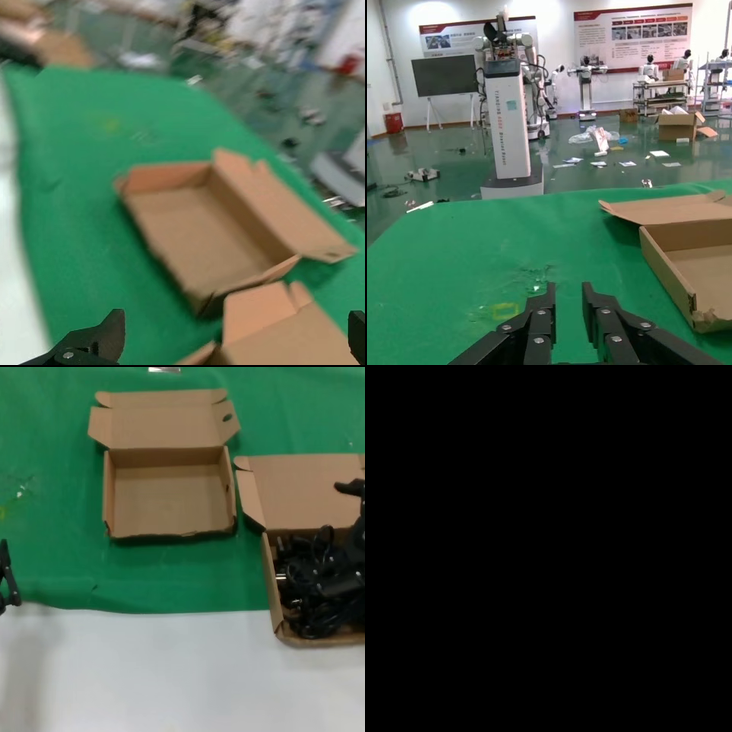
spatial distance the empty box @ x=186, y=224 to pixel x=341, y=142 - 3.7 m
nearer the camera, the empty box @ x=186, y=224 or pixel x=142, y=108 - the empty box @ x=186, y=224
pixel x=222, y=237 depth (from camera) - 0.5 m
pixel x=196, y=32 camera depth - 4.5 m
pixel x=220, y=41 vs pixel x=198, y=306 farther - pixel x=220, y=41
